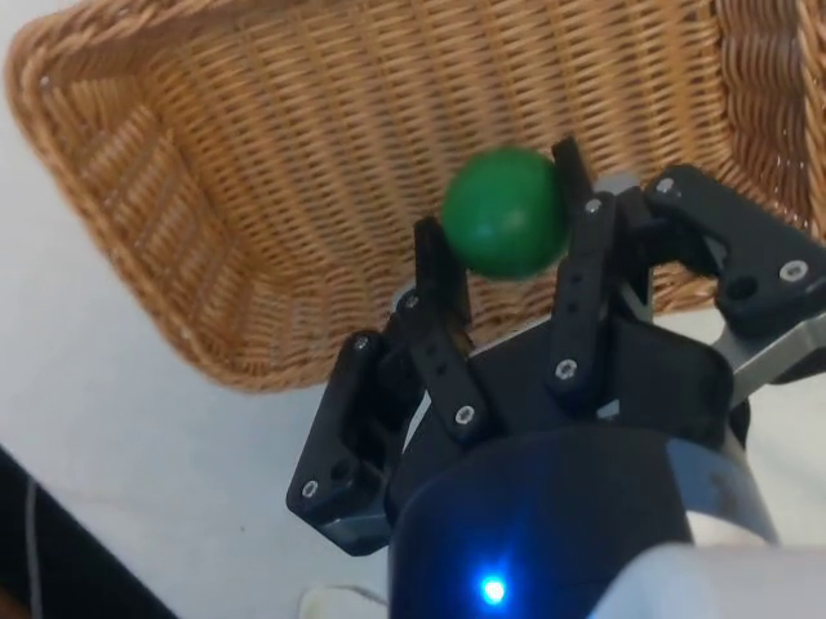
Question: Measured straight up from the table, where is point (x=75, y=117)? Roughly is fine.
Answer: about 50 millimetres

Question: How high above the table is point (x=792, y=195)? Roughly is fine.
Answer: about 48 millimetres

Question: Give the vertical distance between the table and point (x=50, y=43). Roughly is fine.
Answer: about 61 millimetres

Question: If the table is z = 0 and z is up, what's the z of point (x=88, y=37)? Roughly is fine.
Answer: about 62 millimetres

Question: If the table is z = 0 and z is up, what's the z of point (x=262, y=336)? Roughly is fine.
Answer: about 44 millimetres

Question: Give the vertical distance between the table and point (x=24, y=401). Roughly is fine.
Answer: about 0 millimetres

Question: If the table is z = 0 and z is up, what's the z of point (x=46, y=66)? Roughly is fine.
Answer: about 60 millimetres

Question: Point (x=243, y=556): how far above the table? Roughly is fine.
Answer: about 0 millimetres

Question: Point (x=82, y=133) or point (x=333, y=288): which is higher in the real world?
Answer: point (x=82, y=133)

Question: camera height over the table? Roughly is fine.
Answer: about 329 millimetres

